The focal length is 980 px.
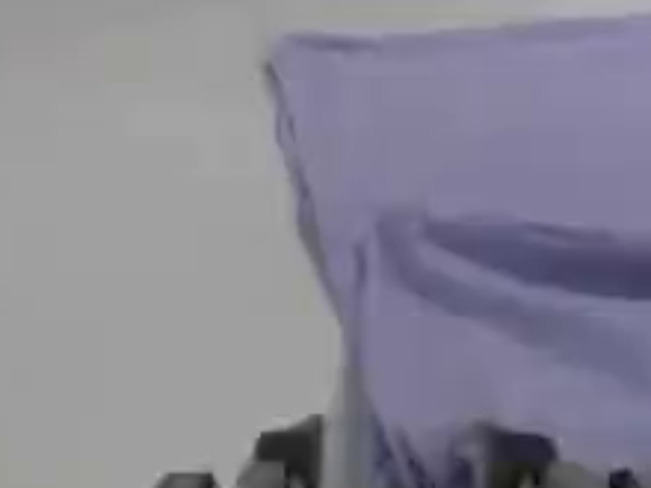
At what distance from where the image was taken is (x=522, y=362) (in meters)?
0.290

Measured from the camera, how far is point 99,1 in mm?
588

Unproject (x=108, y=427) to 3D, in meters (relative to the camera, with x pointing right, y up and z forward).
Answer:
(-0.062, -0.052, 0.283)

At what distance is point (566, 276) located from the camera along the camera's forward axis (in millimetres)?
320

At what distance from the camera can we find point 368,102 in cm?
43.7

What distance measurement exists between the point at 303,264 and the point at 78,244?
0.086 metres

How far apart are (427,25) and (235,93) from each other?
0.122m

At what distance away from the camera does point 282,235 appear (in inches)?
14.19

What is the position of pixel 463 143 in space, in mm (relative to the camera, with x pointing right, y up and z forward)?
(57, 42, 402)

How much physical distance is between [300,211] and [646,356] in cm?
14.3

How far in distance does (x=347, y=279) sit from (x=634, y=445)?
11.1 cm

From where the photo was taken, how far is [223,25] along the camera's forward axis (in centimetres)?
54.3

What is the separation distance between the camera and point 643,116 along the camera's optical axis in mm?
414

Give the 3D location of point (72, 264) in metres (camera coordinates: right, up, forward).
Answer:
(-0.090, -0.007, 0.351)

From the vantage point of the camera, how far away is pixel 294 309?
1.064 ft

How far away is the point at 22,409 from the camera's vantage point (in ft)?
0.953

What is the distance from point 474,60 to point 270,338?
216 mm
